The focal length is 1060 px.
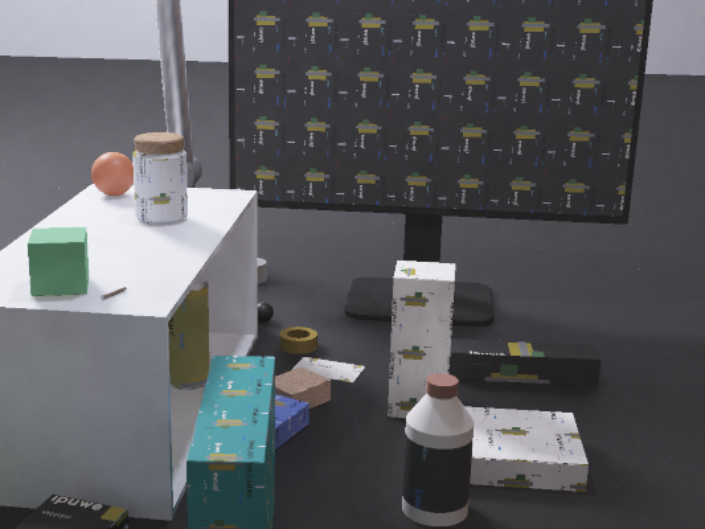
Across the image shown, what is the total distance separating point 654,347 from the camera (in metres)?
1.49

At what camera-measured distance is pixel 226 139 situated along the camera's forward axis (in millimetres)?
2786

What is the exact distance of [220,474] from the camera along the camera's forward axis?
81.6 cm

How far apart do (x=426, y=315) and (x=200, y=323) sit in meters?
0.27

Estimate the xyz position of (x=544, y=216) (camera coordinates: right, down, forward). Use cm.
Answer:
(28.0, -7.1, 156.5)

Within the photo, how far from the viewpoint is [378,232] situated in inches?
78.41

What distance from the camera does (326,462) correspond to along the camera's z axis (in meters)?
1.14

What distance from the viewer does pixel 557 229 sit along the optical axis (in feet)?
6.69

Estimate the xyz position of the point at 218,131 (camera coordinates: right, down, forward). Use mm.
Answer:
(-367, -365, 2887)

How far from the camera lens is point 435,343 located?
1.22 metres

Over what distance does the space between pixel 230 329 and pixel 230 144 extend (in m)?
0.29

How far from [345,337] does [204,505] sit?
67.4cm

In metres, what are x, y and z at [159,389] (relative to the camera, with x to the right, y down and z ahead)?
(-0.180, 0.117, 0.978)

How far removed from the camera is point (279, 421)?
1171 mm

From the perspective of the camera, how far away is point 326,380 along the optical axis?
4.187 ft
